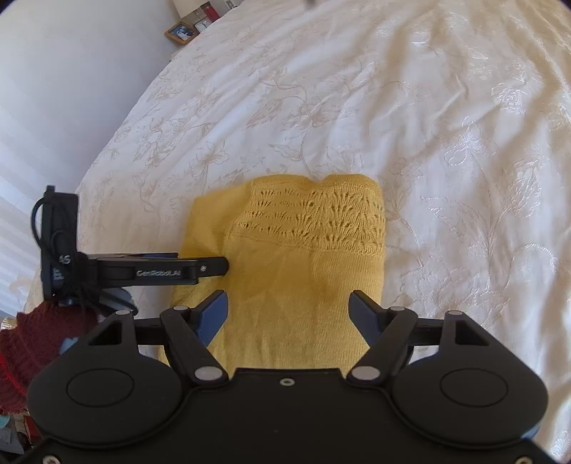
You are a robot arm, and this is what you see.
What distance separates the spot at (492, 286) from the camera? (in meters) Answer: 0.148 m
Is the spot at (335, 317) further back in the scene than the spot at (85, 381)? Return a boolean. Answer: true
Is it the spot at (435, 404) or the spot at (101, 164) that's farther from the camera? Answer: the spot at (101, 164)
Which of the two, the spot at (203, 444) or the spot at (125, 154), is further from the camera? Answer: the spot at (125, 154)
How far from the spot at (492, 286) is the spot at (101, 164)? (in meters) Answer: 0.737 m
